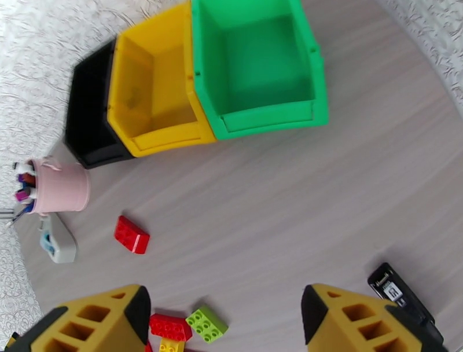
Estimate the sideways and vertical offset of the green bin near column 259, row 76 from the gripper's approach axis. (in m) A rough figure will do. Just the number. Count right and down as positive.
(0.03, -0.07)
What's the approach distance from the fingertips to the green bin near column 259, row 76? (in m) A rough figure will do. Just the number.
0.25
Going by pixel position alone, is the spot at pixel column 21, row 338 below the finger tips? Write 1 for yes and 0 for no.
1
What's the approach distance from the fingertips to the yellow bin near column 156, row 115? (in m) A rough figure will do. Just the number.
0.27
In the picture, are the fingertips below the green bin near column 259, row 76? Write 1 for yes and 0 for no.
1
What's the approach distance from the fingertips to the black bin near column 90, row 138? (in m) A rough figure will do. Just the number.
0.27
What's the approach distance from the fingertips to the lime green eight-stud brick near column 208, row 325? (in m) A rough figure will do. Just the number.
0.09
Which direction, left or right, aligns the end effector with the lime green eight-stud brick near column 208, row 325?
left
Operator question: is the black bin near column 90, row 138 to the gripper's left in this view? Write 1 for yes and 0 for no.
1
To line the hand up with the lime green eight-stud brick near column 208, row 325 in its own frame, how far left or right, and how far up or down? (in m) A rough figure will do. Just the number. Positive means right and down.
(-0.03, 0.20)
